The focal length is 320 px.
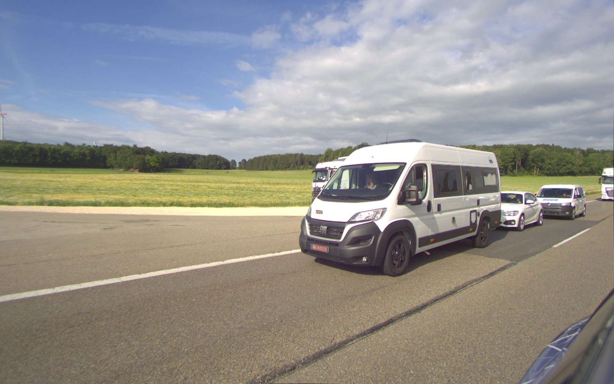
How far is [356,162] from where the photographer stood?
6.90 m

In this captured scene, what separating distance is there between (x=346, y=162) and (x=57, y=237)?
347 inches

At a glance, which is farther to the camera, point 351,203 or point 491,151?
point 491,151

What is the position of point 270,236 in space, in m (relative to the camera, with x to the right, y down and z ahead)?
(-0.98, 1.40, 9.68)

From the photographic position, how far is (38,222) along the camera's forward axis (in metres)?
13.1

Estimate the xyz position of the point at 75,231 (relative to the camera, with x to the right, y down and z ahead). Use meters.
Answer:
(-7.65, 1.40, 10.66)

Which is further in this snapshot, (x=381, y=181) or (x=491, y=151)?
(x=491, y=151)

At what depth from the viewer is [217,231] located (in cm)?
1071

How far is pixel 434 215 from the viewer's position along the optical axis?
6299mm

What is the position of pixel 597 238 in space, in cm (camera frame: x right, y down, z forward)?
(892, 146, 961)

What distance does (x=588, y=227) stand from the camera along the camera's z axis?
40.0 ft

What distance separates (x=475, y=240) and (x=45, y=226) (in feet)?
48.3

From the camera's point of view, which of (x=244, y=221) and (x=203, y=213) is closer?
(x=244, y=221)

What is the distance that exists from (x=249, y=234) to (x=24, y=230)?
7.76 m

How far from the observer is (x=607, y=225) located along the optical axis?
12.9m

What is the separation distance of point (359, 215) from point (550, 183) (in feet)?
58.0

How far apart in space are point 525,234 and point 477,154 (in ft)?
14.0

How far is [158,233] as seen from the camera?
10.3 meters

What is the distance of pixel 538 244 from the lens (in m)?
8.52

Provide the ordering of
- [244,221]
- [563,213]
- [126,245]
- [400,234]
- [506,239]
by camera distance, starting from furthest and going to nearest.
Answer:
[563,213]
[244,221]
[506,239]
[126,245]
[400,234]

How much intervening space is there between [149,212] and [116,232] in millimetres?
8639

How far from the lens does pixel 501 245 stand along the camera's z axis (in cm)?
825

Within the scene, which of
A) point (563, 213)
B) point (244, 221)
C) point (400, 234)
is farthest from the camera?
point (563, 213)
